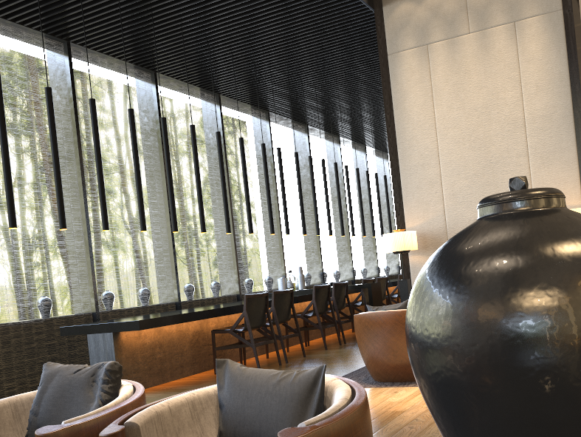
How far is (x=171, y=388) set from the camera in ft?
20.6

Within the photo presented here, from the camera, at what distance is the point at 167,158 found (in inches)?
289

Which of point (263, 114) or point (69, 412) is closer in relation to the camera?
point (69, 412)

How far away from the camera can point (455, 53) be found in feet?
24.0

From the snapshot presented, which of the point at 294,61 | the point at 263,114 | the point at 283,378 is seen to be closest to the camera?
the point at 283,378

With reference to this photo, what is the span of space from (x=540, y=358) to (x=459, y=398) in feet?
0.34

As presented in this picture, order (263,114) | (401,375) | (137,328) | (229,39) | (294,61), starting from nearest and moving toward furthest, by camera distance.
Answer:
(401,375), (137,328), (229,39), (294,61), (263,114)

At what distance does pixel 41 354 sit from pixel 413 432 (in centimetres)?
480

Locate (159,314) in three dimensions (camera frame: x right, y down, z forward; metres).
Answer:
(-1.43, 1.04, 7.12)

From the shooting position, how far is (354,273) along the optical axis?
14409 mm

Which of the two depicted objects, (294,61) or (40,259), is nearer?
(40,259)

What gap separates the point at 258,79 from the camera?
9977mm

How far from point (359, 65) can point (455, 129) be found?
9.69 ft

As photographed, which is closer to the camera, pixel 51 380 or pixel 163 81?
pixel 51 380

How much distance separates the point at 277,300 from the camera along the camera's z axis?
7.39 metres

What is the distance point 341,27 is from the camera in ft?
27.2

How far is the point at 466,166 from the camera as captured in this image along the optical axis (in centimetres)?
721

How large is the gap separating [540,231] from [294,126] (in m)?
12.3

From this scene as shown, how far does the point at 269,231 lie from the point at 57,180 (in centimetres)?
609

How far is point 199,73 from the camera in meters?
9.47

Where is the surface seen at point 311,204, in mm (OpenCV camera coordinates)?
(416, -272, 13069)

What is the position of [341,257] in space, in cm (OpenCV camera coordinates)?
(112, 86, 1434)

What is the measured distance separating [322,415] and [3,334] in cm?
582
